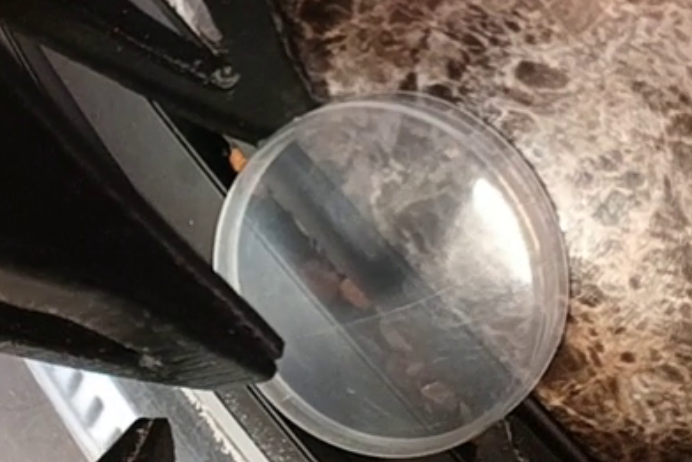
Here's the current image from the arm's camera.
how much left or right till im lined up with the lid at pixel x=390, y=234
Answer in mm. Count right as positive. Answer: +11
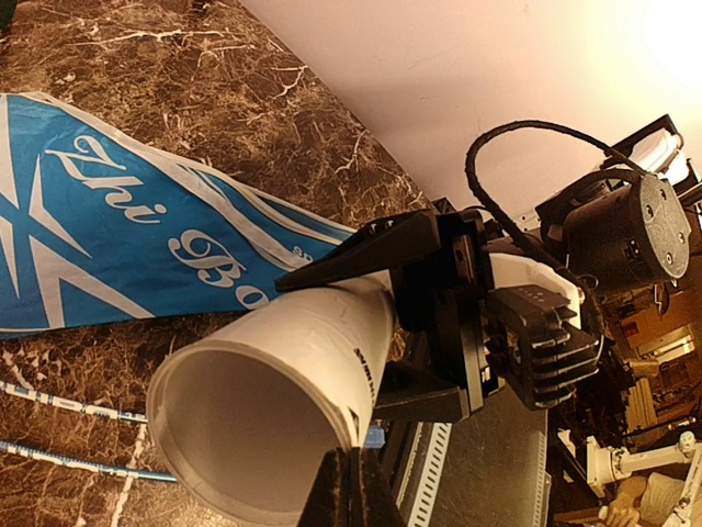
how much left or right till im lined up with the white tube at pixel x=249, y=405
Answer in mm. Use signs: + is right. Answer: -36
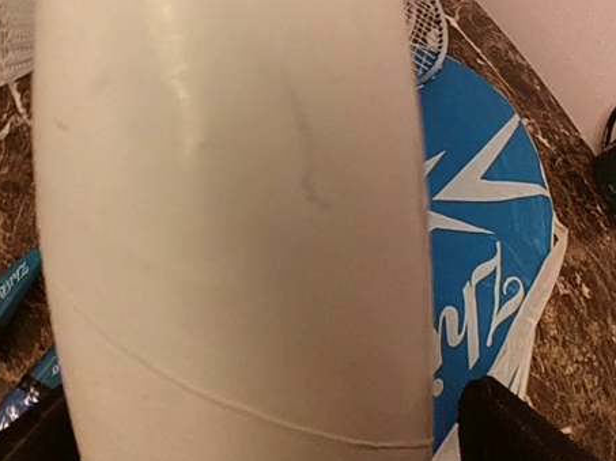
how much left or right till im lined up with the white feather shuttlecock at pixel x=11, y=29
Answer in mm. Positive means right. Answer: -172
